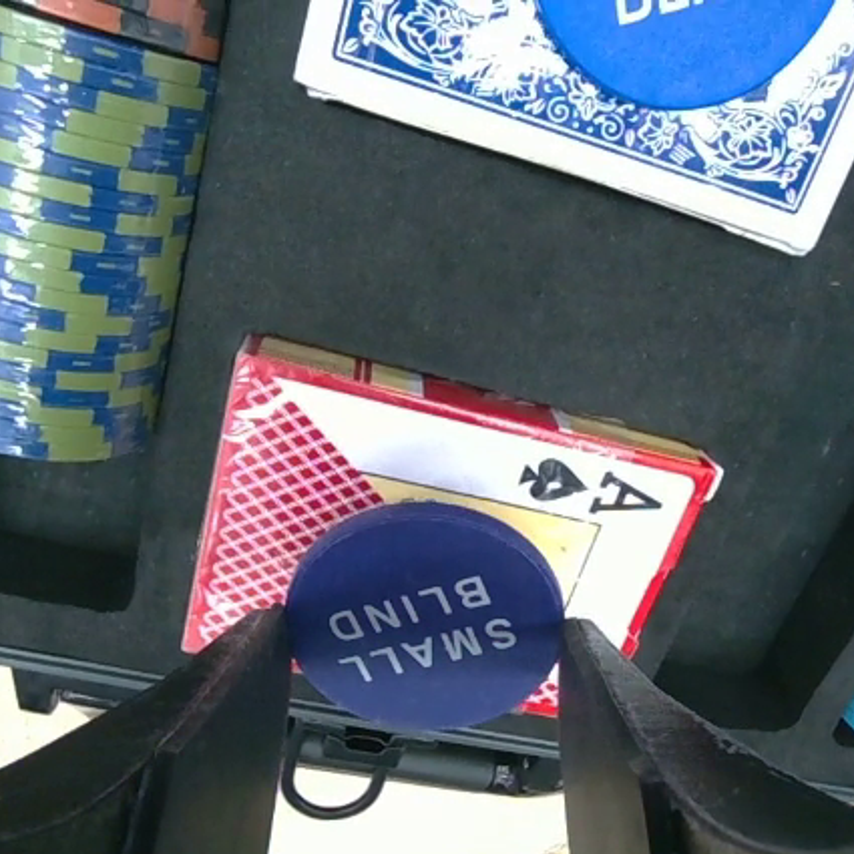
I need the width of the blue disc located at [424, 603]. Give it in centimeters. roughly 4.5 centimetres
What's the depth of the blue disc located at [424, 603] in this frame? Give it in centimeters. roughly 14.2 centimetres
